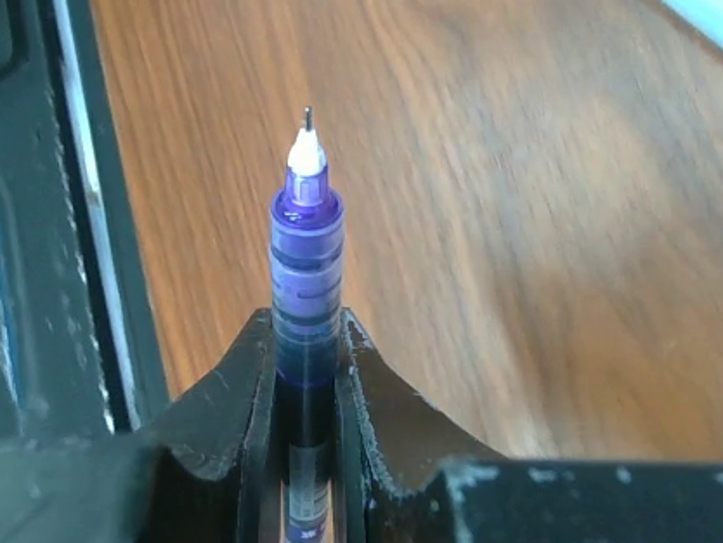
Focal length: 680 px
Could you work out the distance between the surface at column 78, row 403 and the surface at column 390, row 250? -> 17.2 cm
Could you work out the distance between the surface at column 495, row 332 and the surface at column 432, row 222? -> 4.0 cm
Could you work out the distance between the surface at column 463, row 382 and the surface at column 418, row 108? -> 8.9 cm
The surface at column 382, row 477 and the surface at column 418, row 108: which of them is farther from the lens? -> the surface at column 418, row 108
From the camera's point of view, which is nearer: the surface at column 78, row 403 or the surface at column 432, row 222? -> the surface at column 432, row 222
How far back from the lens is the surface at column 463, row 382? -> 21.8 cm
